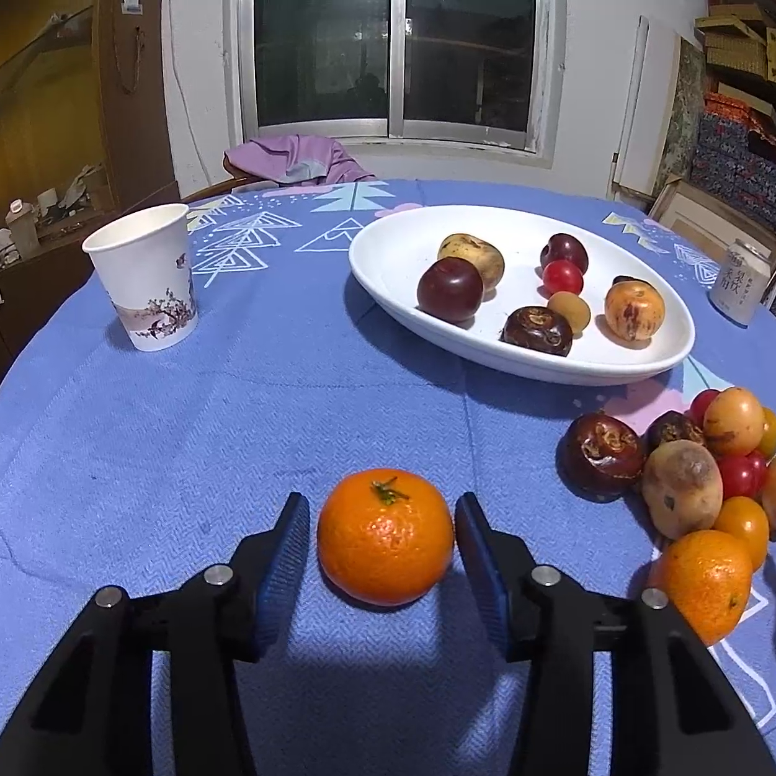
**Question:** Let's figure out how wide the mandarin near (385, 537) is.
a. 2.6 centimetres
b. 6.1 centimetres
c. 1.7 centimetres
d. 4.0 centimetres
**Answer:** d

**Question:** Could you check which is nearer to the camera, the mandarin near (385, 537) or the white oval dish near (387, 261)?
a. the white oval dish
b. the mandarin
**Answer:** b

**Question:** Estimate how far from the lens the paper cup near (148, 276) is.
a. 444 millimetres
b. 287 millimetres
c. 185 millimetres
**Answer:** c

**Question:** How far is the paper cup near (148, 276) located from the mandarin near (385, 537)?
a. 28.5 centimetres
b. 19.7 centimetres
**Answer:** b

